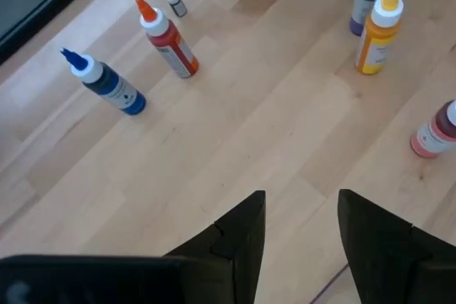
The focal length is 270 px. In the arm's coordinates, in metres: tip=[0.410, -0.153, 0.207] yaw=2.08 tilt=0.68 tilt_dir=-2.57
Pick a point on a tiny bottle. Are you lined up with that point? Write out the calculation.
Tiny bottle: pixel (381, 29)
Where the gripper would land if lowered vertically: (288, 231)
Error right in the picture ≈ 0.097 m
Error up in the picture ≈ 0.190 m
Picture right, in the arm's axes = (cos(yaw), sin(yaw)) = (cos(2.08), sin(2.08)) = (-0.487, 0.873)
Picture up, in the arm's axes = (-sin(yaw), cos(yaw)) = (-0.873, -0.487)
Move = error right · picture right + error up · picture up = 0.097 · (-0.487, 0.873) + 0.190 · (-0.873, -0.487) = (-0.213, -0.008) m
New position = tip + move = (0.410, -0.153) + (-0.213, -0.008) = (0.197, -0.161) m
Length of the move = √((-0.213)² + (-0.008)²) = 0.213 m
Lined up (within 0.02 m)? 0.213 ≥ 0.02, so no
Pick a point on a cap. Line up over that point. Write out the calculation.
Cap: pixel (387, 12)
Where the gripper would land if lowered vertically: (288, 231)
Error right in the picture ≈ 0.098 m
Error up in the picture ≈ 0.194 m
Picture right, in the arm's axes = (cos(yaw), sin(yaw)) = (cos(2.08), sin(2.08)) = (-0.487, 0.873)
Picture up, in the arm's axes = (-sin(yaw), cos(yaw)) = (-0.873, -0.487)
Move = error right · picture right + error up · picture up = 0.098 · (-0.487, 0.873) + 0.194 · (-0.873, -0.487) = (-0.217, -0.009) m
New position = tip + move = (0.410, -0.153) + (-0.217, -0.009) = (0.193, -0.162) m
Length of the move = √((-0.217)² + (-0.009)²) = 0.217 m
Lined up to begin with (within 0.02 m)? 0.217 ≥ 0.02, so no
